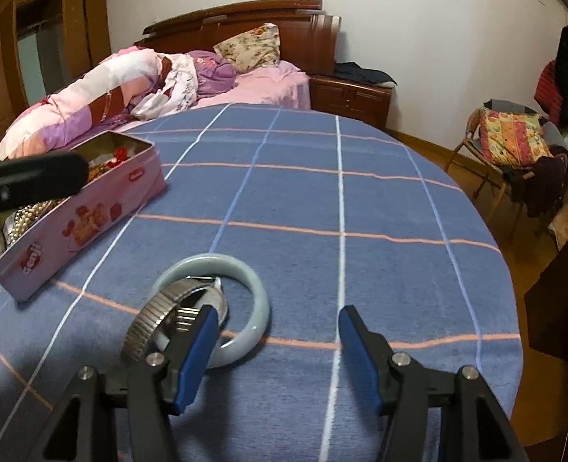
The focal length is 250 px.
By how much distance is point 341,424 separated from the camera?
9.1cm

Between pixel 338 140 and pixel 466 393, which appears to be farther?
pixel 338 140

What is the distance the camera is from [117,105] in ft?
2.475

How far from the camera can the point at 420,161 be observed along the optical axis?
10.74 inches

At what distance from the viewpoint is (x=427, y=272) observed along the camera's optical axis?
158 millimetres

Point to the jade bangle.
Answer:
[257, 294]

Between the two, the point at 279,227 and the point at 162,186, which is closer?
the point at 279,227

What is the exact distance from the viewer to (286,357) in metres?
0.121

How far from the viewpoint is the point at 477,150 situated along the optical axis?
0.912m

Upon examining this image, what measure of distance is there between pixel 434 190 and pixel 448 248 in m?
0.082

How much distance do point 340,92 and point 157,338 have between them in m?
1.662

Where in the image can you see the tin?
[76,216]

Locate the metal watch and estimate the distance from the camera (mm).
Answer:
[167, 310], 118 mm

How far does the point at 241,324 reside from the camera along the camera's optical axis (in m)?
0.135

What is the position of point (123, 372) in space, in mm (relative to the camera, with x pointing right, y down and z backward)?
(-56, 49, -65)

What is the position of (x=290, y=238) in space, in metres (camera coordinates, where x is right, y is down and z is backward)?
(0.005, 0.006, -0.185)

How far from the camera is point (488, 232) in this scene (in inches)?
7.35

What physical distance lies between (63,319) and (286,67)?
1.741 metres

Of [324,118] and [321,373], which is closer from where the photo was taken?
[321,373]

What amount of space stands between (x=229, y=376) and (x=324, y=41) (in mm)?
1838
